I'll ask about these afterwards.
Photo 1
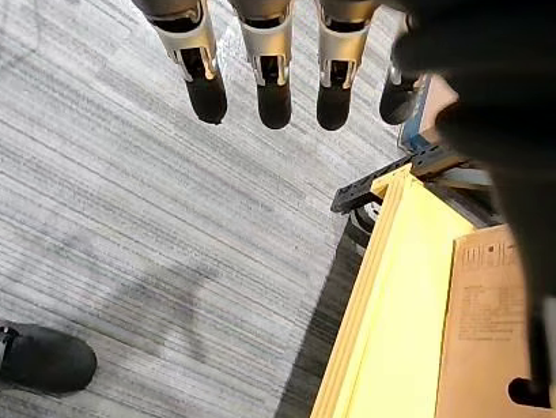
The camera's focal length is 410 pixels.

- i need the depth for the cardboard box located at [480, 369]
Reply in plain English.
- The estimated depth of the cardboard box located at [480, 369] from the camera is 0.501 meters.
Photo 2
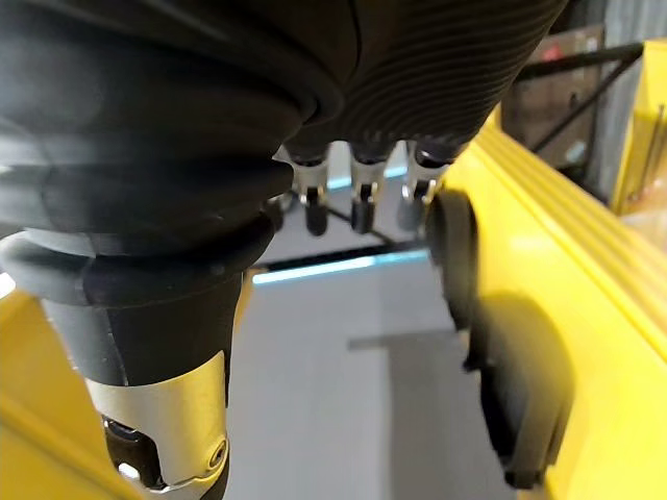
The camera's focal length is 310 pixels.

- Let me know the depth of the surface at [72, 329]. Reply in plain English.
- The camera is separated from the surface at [72, 329] by 0.065 meters.
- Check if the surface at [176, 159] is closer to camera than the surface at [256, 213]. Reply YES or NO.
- YES.
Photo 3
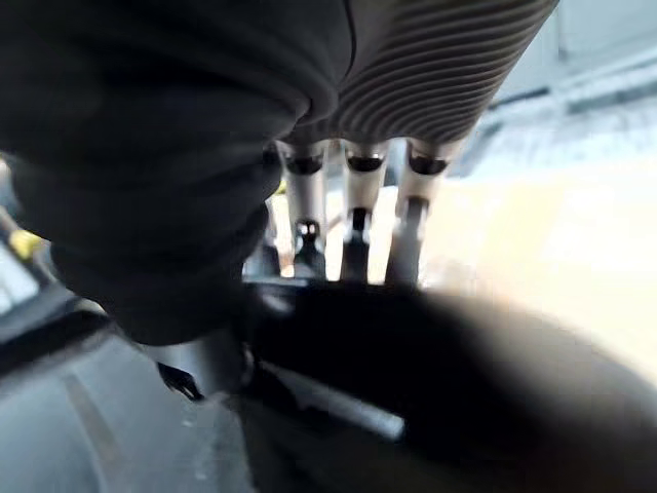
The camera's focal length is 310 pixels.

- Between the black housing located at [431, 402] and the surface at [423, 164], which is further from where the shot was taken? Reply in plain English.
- Between the black housing located at [431, 402] and the surface at [423, 164], the one that lies farther from the camera is the surface at [423, 164].
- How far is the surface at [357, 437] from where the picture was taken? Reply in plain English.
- Looking through the camera, the surface at [357, 437] is about 0.076 meters away.
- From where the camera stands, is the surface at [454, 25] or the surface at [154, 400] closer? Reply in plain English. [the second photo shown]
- Between the surface at [454, 25] and the surface at [154, 400], the one that comes first in depth is the surface at [454, 25].
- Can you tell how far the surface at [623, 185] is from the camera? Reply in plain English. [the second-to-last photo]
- The scene depth at the surface at [623, 185] is 0.803 meters.
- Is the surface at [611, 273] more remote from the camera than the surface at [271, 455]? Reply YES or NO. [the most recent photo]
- YES.
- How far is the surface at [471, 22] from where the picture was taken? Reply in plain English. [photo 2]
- The camera's distance to the surface at [471, 22] comes out to 0.062 meters.
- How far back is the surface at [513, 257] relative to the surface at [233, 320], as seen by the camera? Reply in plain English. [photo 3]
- The depth gap between the surface at [233, 320] and the farther surface at [513, 257] is 0.064 meters.
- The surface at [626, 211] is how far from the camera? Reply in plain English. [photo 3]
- The surface at [626, 211] has a depth from the camera of 0.144 meters.
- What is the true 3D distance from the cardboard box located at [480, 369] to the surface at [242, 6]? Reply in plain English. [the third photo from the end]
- Measured point to point, the cardboard box located at [480, 369] and the surface at [242, 6] are 0.527 meters apart.
